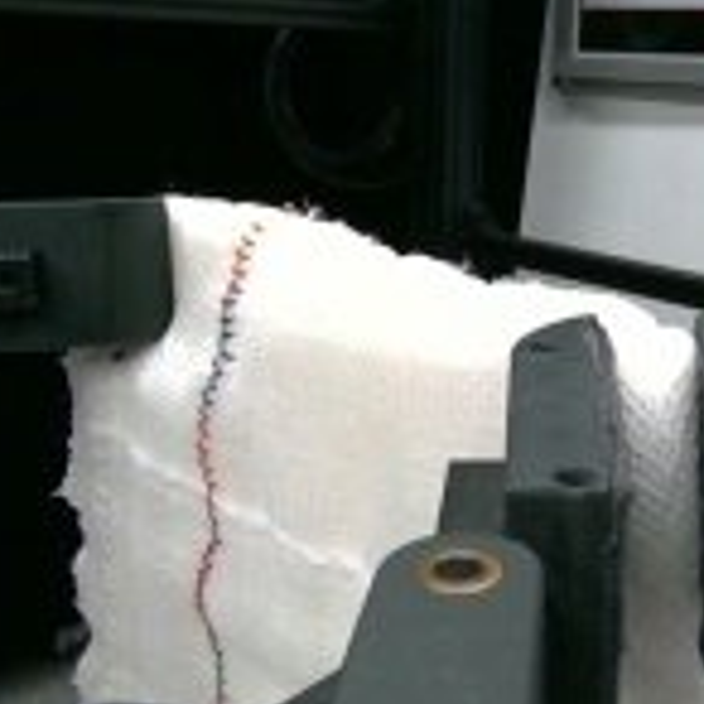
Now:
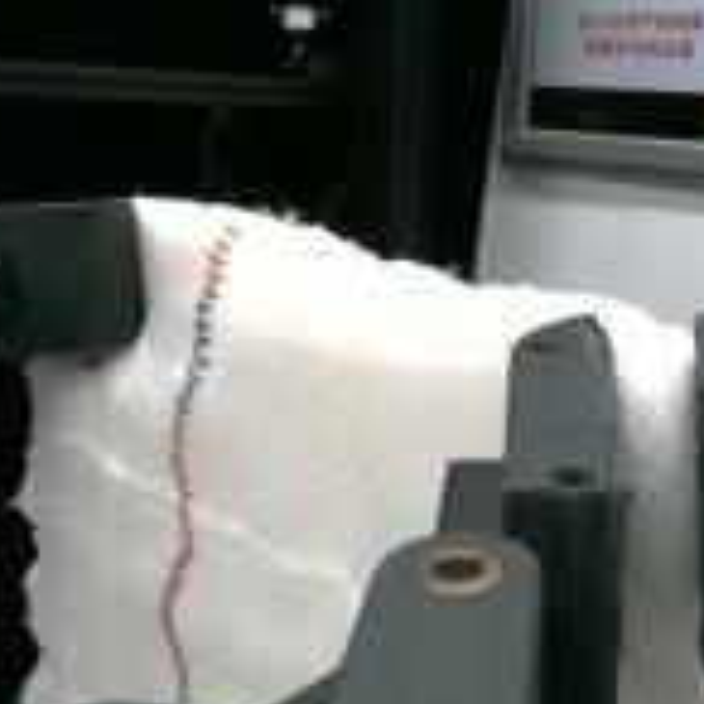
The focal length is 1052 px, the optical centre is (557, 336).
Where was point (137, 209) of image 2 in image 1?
moved
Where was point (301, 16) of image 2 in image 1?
out of view
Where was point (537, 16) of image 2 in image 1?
out of view
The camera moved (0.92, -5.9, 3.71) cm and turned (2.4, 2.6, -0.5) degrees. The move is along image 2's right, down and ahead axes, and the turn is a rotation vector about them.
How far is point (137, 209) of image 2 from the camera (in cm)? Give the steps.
Match in image 1: it moved, so can't triangulate
Depth by eye: about 17.2 cm
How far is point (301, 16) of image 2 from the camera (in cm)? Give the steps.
Match in image 1: out of view, so can't triangulate
Depth by eye: about 142.9 cm
